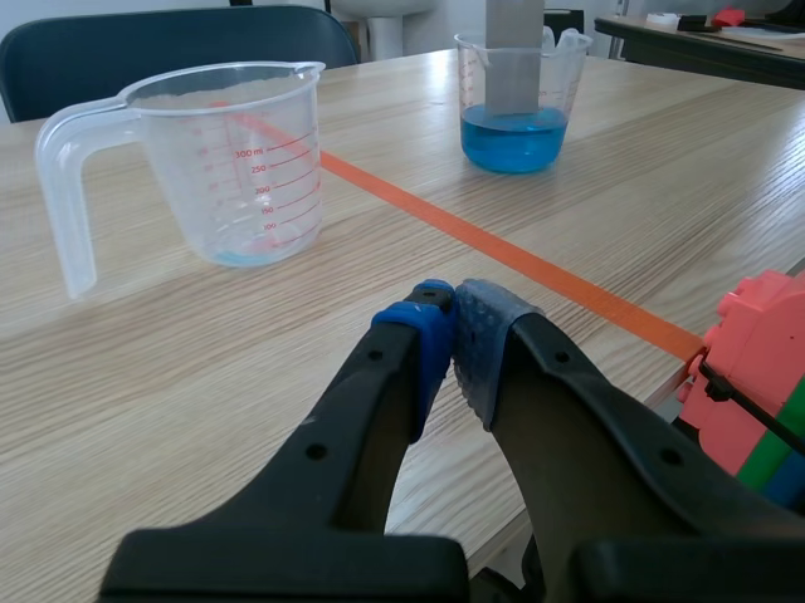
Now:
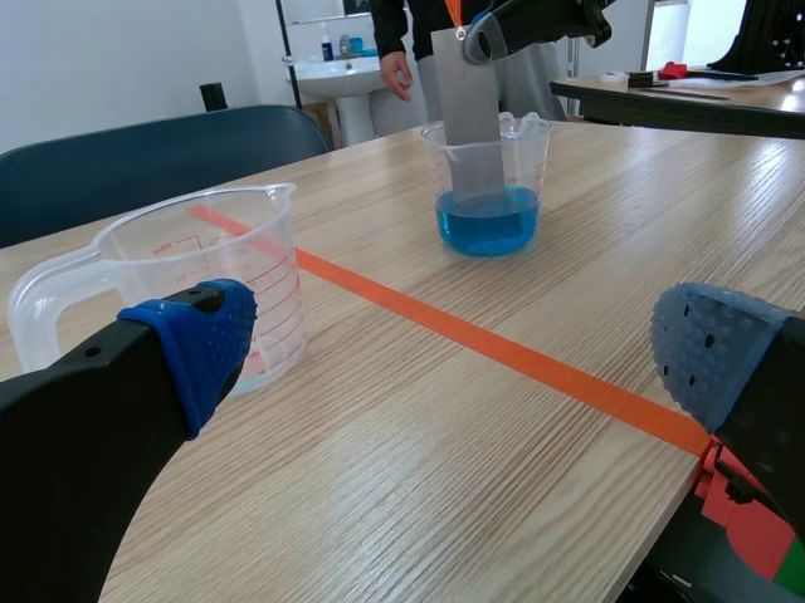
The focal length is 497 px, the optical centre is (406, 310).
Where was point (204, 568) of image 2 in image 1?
[210, 403]
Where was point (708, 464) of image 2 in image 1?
[693, 368]
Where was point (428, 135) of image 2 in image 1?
[465, 38]
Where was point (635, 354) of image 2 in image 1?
[641, 271]
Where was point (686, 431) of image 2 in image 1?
[677, 339]
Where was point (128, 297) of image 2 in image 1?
[152, 152]
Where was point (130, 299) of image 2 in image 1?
[153, 157]
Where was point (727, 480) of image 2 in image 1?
[708, 380]
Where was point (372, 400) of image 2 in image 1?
[380, 284]
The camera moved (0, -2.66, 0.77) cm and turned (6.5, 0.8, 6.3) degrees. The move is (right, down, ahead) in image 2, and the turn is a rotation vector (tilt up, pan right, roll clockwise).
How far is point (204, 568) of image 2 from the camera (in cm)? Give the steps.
Same point in image 1: (210, 403)
Lens distortion: small
With the camera's turn undone = (210, 403) rotated by (-6.5, -0.8, -6.3) degrees = (211, 486)
Parallax in y = 486 - 568 = -82 px
Pixels from centre = 486 - 310 = 176 px
Depth = (focal length * move down - pixels from centre * move ahead) / parallax = (497 * (-2.66) - 176 * 0.77) / (-82) = (-1322.02 - 135.52) / (-82) = -1457.54 / (-82) = 17.8 cm
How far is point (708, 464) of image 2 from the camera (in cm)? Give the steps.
Same point in image 1: (693, 368)
Lens distortion: small
With the camera's turn undone = (693, 368) rotated by (-6.5, -0.8, -6.3) degrees = (696, 393)
Parallax in y = 393 - 464 = -71 px
Pixels from centre = 393 - 310 = 83 px
Depth = (focal length * move down - pixels from centre * move ahead) / parallax = (497 * (-2.66) - 83 * 0.77) / (-71) = (-1322.02 - 63.91) / (-71) = -1385.93 / (-71) = 19.5 cm
